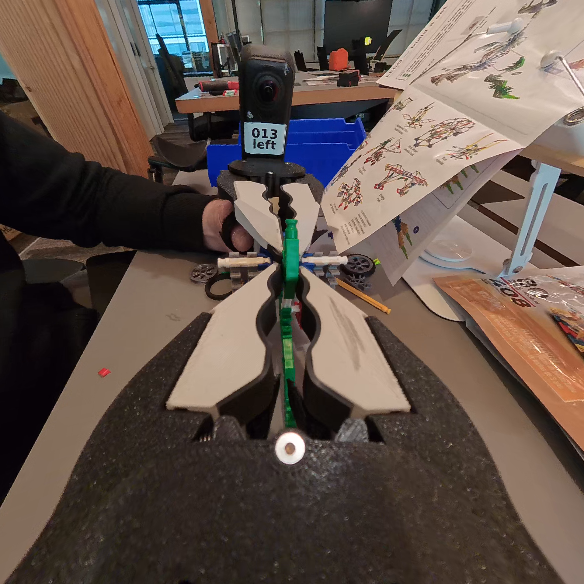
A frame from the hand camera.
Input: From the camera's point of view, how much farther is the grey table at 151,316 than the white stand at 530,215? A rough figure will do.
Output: Approximately 6 cm.
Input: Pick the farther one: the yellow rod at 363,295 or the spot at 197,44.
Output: The spot at 197,44.
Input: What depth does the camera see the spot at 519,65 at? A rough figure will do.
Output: Approximately 21 cm.
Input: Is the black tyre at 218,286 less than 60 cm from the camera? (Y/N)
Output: Y.
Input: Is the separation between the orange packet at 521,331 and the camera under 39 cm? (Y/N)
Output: Y.
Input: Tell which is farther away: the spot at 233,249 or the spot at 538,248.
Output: The spot at 538,248.
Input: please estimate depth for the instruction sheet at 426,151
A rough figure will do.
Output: Approximately 20 cm.
